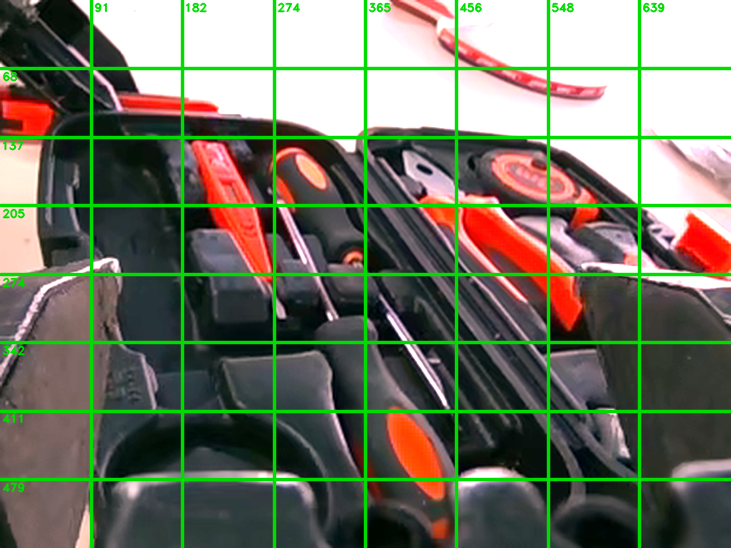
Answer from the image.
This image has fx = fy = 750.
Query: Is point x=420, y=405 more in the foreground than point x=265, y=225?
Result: Yes.
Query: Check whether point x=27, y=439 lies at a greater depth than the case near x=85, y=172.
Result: No.
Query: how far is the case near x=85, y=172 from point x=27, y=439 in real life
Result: Approximately 24.8 centimeters.
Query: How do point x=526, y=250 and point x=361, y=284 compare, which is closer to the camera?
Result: Point x=361, y=284.
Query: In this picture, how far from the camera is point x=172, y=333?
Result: Approximately 23.9 centimeters.
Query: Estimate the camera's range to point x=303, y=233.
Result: Approximately 29.2 centimeters.
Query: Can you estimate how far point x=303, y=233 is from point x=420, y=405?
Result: Approximately 9.3 centimeters.
